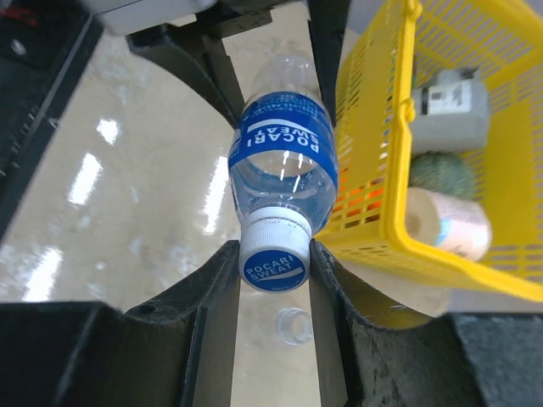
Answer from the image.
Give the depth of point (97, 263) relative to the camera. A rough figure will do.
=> 42 centimeters
